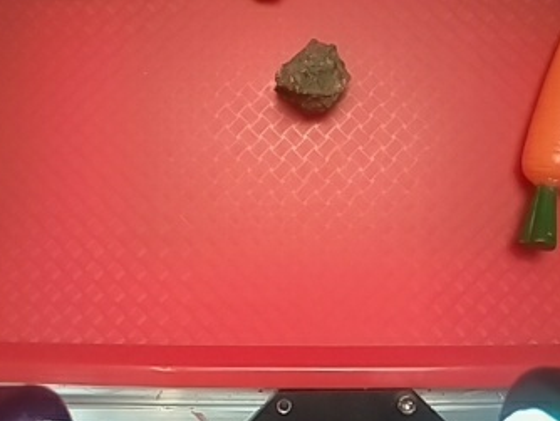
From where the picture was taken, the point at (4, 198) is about 12.1 inches away.
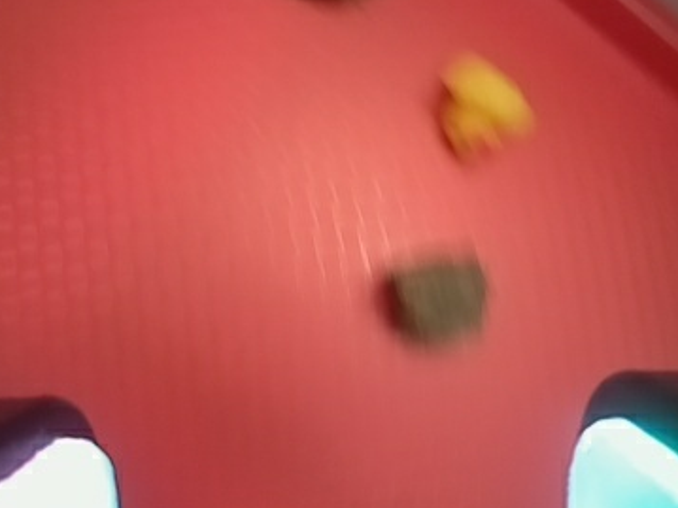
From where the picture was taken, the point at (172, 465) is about 9.3 inches away.
